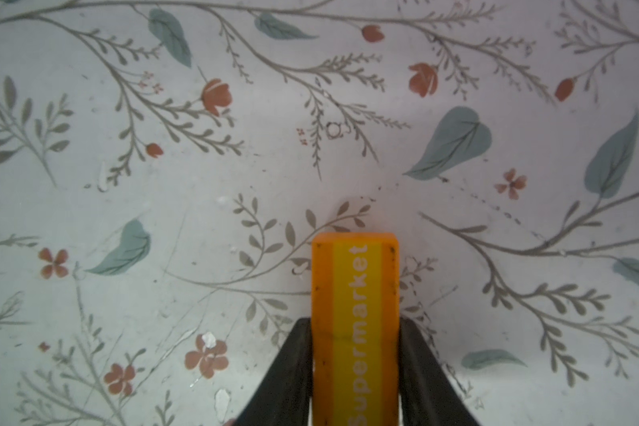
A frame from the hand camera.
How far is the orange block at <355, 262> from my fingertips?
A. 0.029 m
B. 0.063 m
A
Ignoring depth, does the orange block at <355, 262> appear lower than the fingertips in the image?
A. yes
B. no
B
